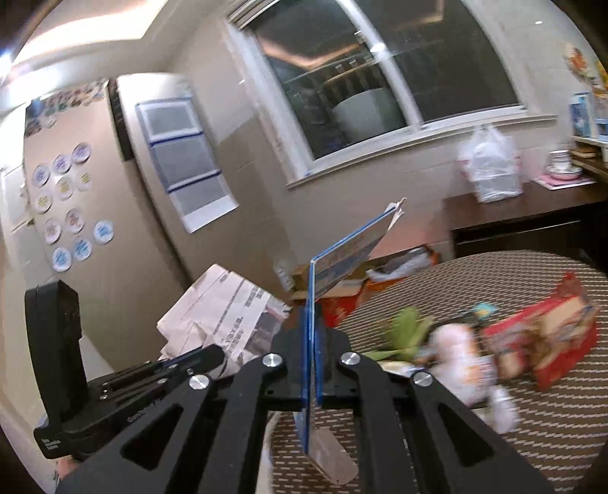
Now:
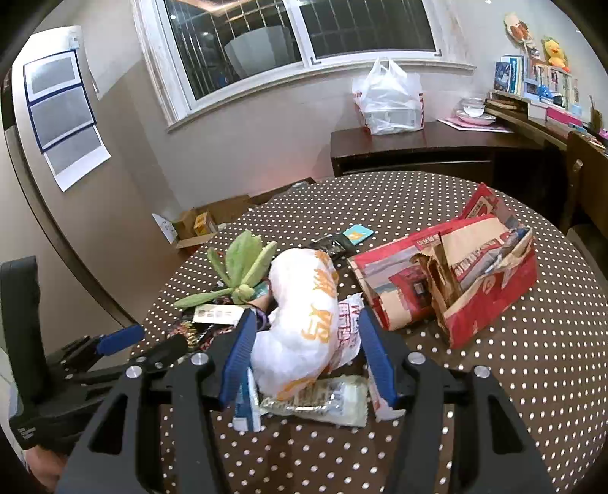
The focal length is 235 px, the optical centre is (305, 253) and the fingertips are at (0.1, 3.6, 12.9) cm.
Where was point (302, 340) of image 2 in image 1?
[462, 383]
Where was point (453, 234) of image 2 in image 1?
[547, 314]
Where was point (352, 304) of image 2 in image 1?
[486, 362]
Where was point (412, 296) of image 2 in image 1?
[521, 356]
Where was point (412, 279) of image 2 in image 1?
[521, 345]
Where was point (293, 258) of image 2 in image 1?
[450, 331]
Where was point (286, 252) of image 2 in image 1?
[444, 327]
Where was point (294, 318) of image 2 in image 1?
[457, 371]
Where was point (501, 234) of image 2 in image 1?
[576, 312]
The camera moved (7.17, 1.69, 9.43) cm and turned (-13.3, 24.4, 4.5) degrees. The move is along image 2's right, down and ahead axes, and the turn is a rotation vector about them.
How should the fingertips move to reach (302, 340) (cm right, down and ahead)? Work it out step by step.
Same point in image 1: (462, 383)
Lens distortion: too large to triangulate
Depth by eye ~ 13.0 cm
Right of the camera ~ -0.2 cm
Down from the camera ~ 5.0 cm
From the fingertips = (right, down, depth) - fingertips = (-0.2, 5.0, 13.0) - (0.1, 3.6, 12.9) = (-0.3, 1.4, 0.1) cm
If I closed now, would that point be between the fingertips? maybe
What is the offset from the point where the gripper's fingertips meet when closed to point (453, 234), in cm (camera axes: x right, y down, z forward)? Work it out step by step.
Same point in image 1: (547, 314)
Lens distortion: too large to triangulate
Depth by eye ~ 15.2 cm
Right of the camera ~ 11.2 cm
Down from the camera ~ -1.5 cm
From the fingertips = (right, down, depth) - fingertips = (11.2, -1.5, 15.2) - (0.1, 3.6, 12.9) = (11.1, -5.1, 2.3) cm
If I closed now, would that point be between the fingertips? no
